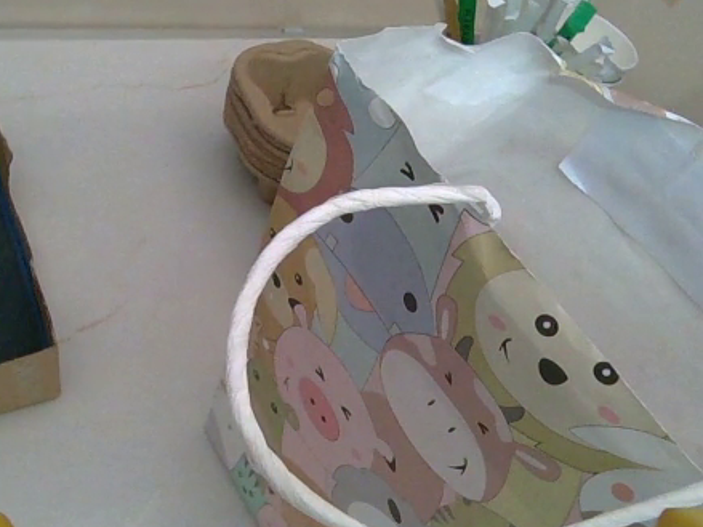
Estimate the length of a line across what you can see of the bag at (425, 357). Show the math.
True size ≈ 9.8 cm
Opposite edges: (244, 291), (682, 452)
Size in pixels = √((682 − 244)² + (452 − 291)²) = 467 px
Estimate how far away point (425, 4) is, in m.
0.75
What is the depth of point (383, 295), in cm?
19.1
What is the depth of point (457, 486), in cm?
19.1
